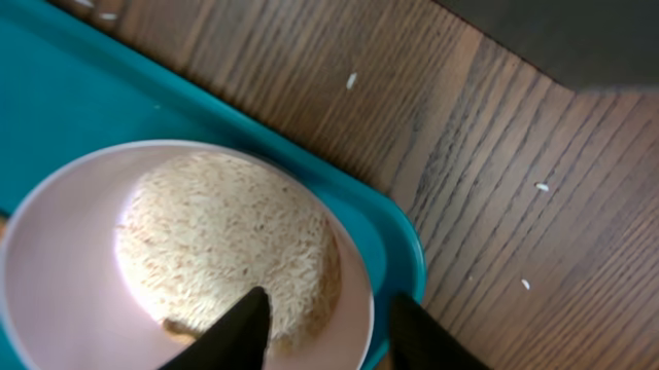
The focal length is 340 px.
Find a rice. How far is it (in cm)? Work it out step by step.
Position in the image: (224, 232)
Edges: (118, 227), (339, 272)
Size in the image = √((339 - 118)² + (272 - 227)²) = 226 px
Physical size ≈ 9.2 cm
Depth = focal length · physical size / size in the image = 340 · 9.2 / 226 = 13.8 cm
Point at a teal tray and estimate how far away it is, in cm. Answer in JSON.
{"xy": [90, 98], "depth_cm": 13.2}
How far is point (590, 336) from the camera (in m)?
0.176
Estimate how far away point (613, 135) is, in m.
0.140
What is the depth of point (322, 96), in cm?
13.5
